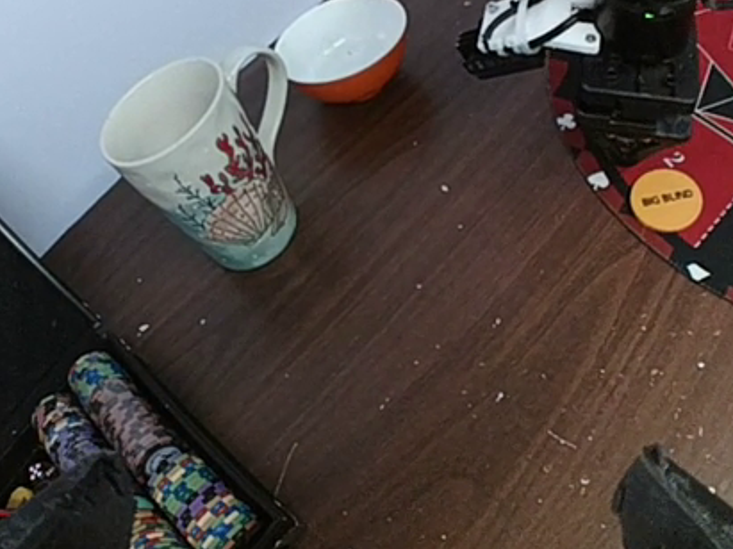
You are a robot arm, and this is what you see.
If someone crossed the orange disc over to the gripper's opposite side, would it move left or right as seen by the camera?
left
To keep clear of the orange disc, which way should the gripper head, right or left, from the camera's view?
left
